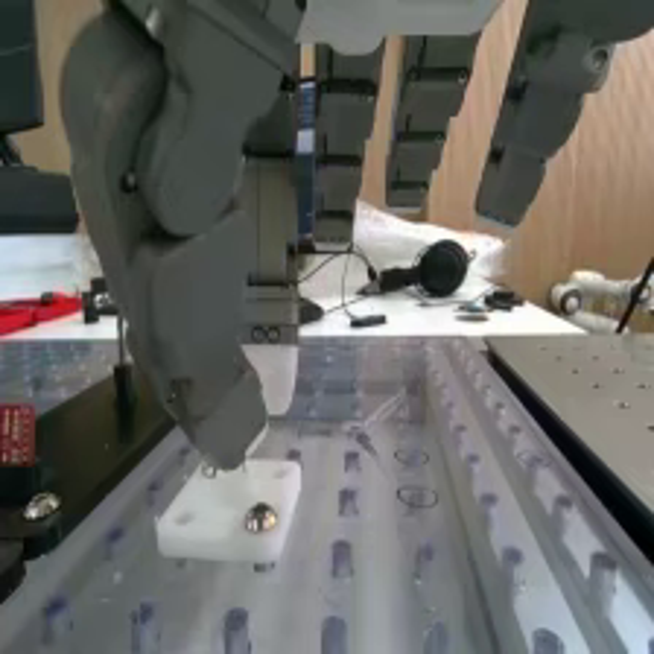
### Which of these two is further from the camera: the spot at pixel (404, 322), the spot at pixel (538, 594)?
Given the spot at pixel (404, 322) and the spot at pixel (538, 594), the farther one from the lens is the spot at pixel (404, 322).

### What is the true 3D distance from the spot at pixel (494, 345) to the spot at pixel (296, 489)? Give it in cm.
The spot at pixel (494, 345) and the spot at pixel (296, 489) are 23.0 cm apart.

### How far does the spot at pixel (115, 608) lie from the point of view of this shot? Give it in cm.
By my estimate, the spot at pixel (115, 608) is 10.4 cm from the camera.

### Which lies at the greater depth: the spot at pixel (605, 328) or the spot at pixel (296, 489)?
As for the spot at pixel (605, 328) and the spot at pixel (296, 489), the farther away is the spot at pixel (605, 328).

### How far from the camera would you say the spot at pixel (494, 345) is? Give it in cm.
The camera is separated from the spot at pixel (494, 345) by 31.8 cm.

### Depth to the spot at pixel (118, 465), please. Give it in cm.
The estimated depth of the spot at pixel (118, 465) from the camera is 16.0 cm.

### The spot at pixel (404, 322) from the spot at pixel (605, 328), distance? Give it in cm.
The actual distance between the spot at pixel (404, 322) and the spot at pixel (605, 328) is close to 205.2 cm.

